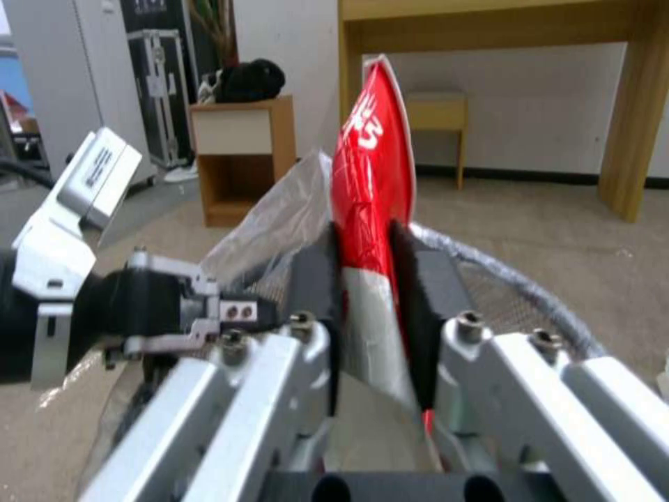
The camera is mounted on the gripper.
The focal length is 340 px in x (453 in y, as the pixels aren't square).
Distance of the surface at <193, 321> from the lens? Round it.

Close to 0.2 m.

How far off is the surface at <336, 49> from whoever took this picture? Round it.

Its depth is about 2.1 m.

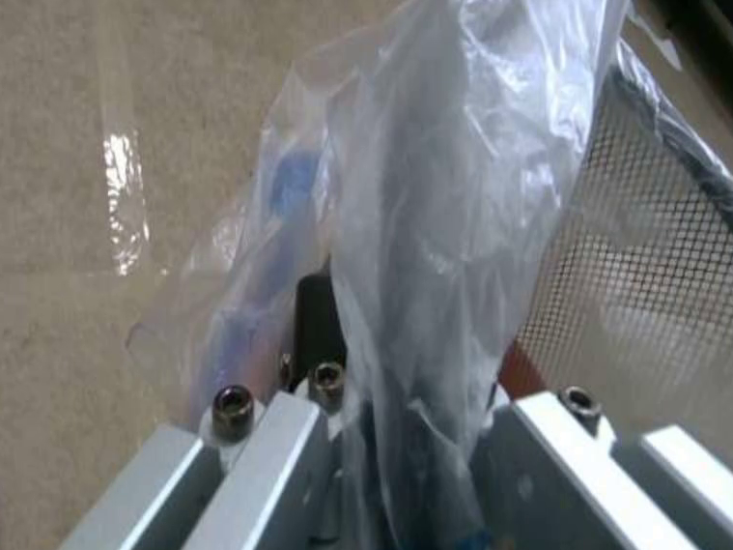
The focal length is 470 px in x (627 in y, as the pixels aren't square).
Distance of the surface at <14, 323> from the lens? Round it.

Close to 0.4 m.

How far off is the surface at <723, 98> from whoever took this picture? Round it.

Its depth is about 2.3 m.

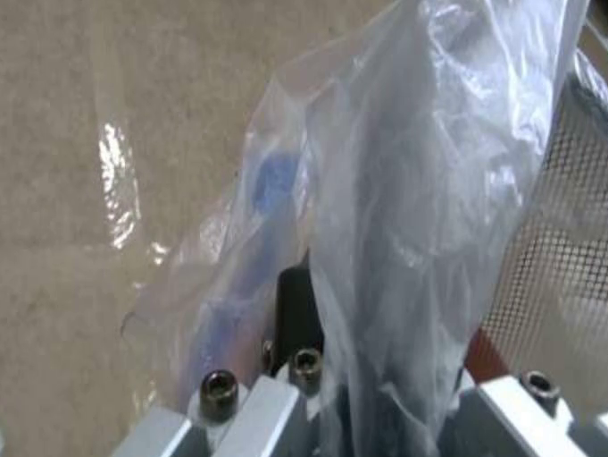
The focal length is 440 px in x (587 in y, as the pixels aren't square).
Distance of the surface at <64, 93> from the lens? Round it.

Close to 0.6 m.

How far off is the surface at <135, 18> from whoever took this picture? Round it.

Its depth is about 0.7 m.

